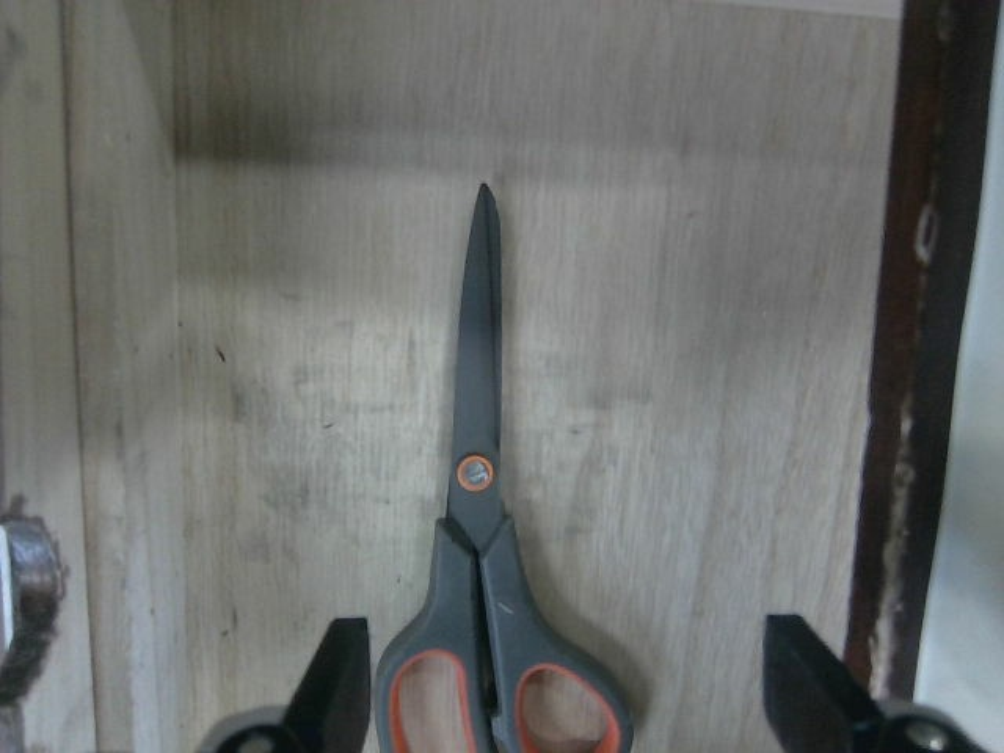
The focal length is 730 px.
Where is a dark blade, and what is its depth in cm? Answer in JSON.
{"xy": [476, 510], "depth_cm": 21.5}
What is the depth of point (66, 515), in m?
0.17
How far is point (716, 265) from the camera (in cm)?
21.2
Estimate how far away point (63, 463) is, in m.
0.16
